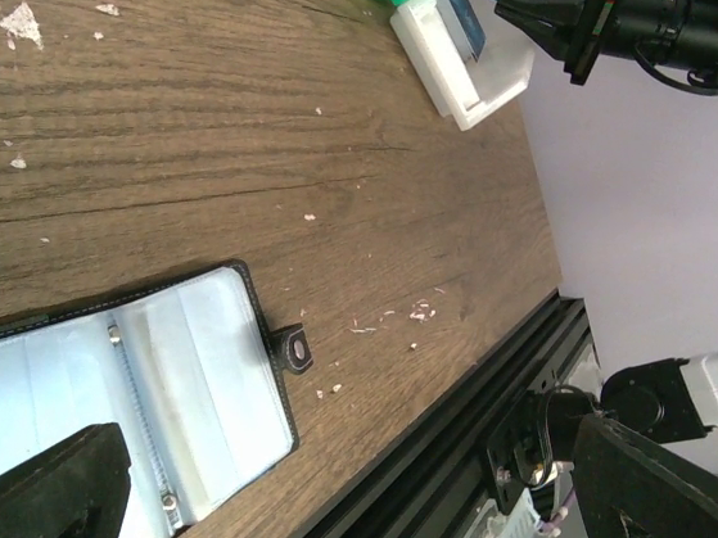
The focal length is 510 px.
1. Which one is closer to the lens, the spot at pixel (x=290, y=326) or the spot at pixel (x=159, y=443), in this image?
the spot at pixel (x=159, y=443)
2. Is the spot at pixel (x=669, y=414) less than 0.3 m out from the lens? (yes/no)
no
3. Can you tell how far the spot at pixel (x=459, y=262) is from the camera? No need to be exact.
about 0.46 m
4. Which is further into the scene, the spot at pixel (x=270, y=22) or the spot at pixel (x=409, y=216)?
the spot at pixel (x=409, y=216)
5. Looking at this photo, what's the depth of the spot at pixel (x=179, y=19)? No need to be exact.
about 0.26 m
